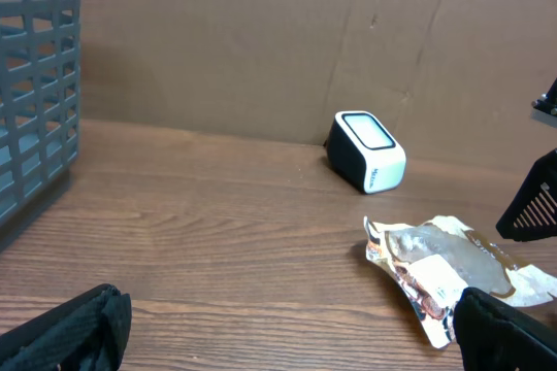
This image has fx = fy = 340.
Is the grey lattice basket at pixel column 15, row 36 located on the left relative to the gripper in this image? Yes or no? yes
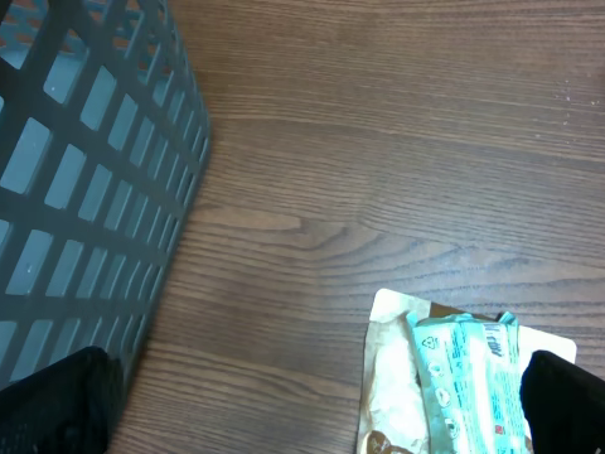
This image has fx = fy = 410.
Is the barcode located on the left relative to the gripper in this image? Yes or no? no
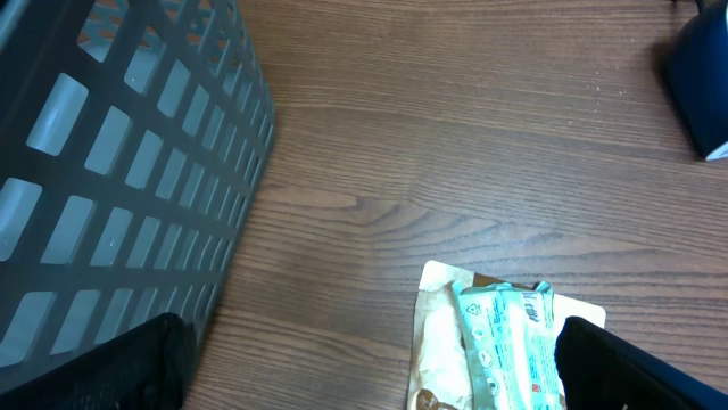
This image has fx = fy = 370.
Is the green packet located on the left relative to the gripper in this image? Yes or no? no
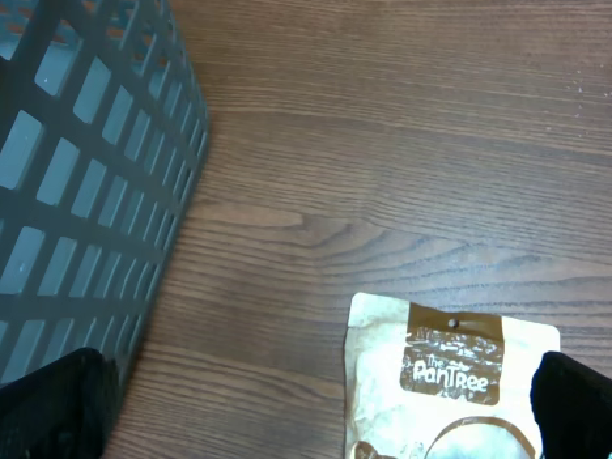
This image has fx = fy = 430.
Is the grey lattice basket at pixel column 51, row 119 located on the left relative to the gripper in this image? Yes or no? yes
